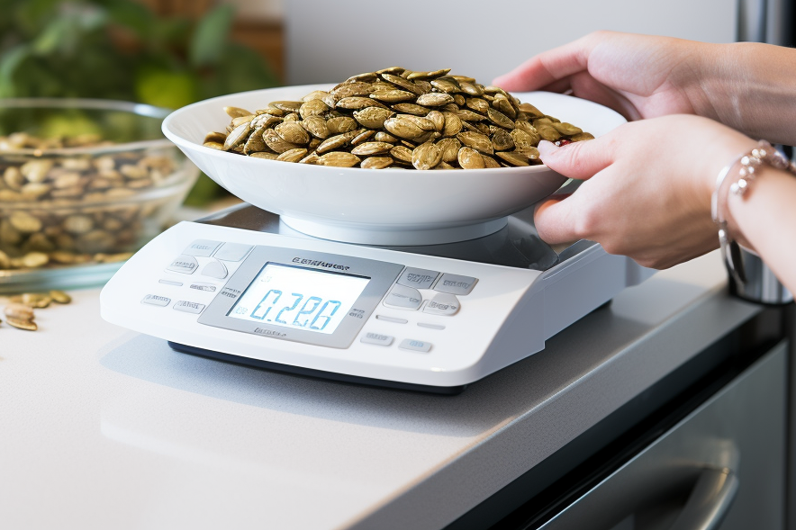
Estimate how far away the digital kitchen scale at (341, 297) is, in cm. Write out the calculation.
Edges: (113, 276), (639, 283)
True span ≈ 24.6 cm
Span in pixels = sqrt((639 - 113)^2 + (283 - 276)^2) = 526 px
Focal length ≈ 2830 px
Depth = focal length * true span / span in pixels = 2830 * 24.6 / 526 = 132.4 cm
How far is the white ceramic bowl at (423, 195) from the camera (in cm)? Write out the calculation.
Edges: (166, 117), (604, 134)
True span ≈ 20.5 cm
Span in pixels = sqrt((604 - 166)^2 + (134 - 117)^2) = 438 px
Depth = focal length * true span / span in pixels = 2830 * 20.5 / 438 = 132.5 cm
